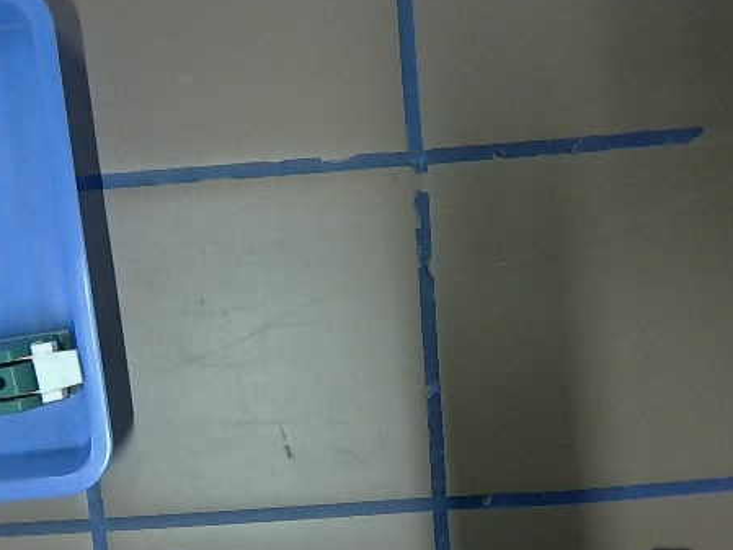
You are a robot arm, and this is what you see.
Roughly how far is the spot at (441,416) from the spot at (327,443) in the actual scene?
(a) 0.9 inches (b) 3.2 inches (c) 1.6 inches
b

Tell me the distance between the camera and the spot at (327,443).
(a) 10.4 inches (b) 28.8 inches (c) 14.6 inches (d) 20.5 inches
d

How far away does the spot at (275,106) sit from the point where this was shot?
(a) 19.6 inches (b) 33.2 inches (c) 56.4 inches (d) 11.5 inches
a

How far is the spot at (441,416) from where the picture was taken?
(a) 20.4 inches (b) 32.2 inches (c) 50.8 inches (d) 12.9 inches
a

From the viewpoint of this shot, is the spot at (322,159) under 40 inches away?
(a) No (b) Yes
b

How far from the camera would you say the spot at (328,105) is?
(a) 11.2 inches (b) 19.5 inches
b

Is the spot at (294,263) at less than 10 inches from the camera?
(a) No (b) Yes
a

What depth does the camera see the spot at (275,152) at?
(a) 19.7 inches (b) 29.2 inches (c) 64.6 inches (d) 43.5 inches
a

